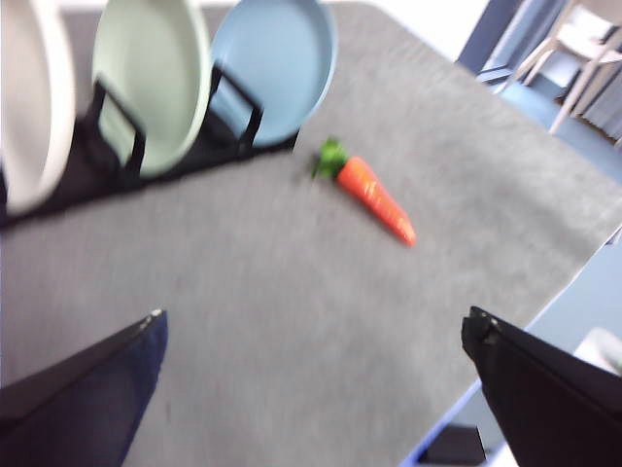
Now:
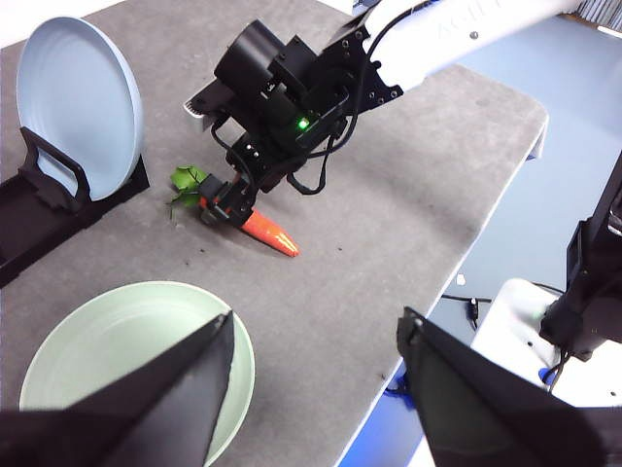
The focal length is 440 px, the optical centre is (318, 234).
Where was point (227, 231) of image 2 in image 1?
[356, 205]
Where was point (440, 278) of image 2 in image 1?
[536, 306]
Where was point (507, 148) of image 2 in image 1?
[600, 221]
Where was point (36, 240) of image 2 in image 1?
[202, 157]
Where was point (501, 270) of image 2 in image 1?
hidden
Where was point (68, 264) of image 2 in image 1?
[220, 186]
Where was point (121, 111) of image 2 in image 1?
[311, 74]
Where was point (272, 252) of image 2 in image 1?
[391, 235]
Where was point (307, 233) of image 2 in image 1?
[422, 231]
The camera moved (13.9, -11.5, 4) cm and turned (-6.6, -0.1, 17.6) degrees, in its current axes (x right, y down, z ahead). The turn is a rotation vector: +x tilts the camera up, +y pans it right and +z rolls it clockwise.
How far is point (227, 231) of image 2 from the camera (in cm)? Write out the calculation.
In image 1: (356, 205)
Lens distortion: small
Corrected for the turn = (356, 205) rotated by (6.6, 0.1, -17.6) degrees = (339, 144)
Shift in x = 339 − 227 = 112 px
Pixels from centre = 339 − 318 = 21 px
Depth = (focal length × move right − pixels from centre × move ahead) / shift = (440 × 13.9 − 21 × 4) / 112 = (6116 − 84) / 112 = 6032 / 112 = 53.9 cm
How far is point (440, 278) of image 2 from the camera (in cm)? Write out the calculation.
In image 1: (536, 306)
Lens distortion: small
Corrected for the turn = (536, 306) rotated by (6.6, 0.1, -17.6) degrees = (540, 187)
Shift in x = 540 − 440 = 100 px
Pixels from centre = 540 − 318 = 222 px
Depth = (focal length × move right − pixels from centre × move ahead) / shift = (440 × 13.9 − 222 × 4) / 100 = (6116 − 888) / 100 = 5228 / 100 = 52.3 cm
